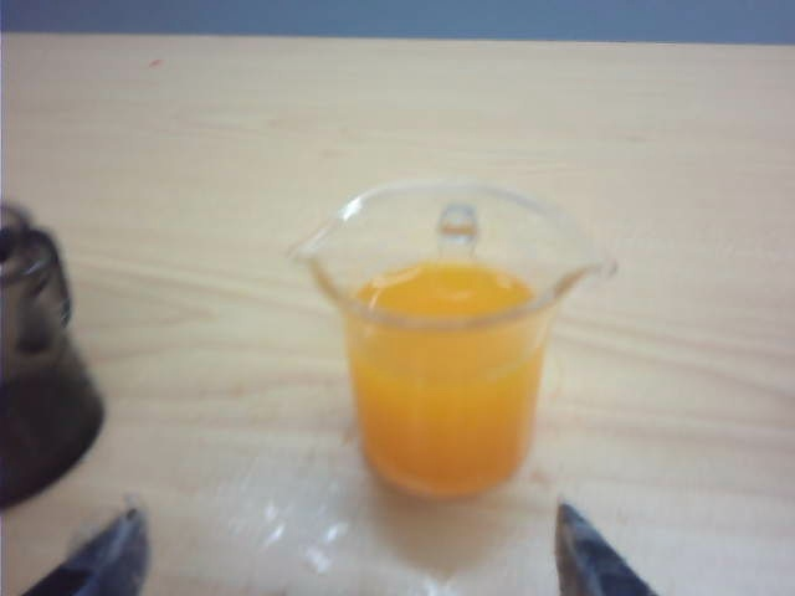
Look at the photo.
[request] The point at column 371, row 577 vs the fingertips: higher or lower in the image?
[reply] lower
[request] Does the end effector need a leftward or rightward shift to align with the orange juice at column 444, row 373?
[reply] right
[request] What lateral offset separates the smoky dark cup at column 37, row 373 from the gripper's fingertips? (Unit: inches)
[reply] left 3.3 in
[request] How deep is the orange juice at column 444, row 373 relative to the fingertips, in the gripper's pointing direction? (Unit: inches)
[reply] about 1.5 in
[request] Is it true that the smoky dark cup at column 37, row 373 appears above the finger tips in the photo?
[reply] yes
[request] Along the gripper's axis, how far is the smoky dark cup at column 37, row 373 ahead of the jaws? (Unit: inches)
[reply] about 1.9 in
